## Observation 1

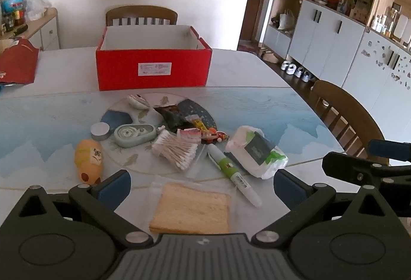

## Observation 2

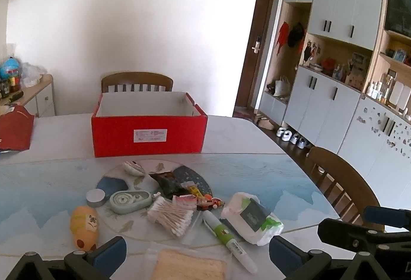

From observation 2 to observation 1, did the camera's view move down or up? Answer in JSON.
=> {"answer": "down"}
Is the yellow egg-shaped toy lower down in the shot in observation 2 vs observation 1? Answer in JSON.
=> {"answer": "yes"}
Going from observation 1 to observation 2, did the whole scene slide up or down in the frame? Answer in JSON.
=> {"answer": "down"}
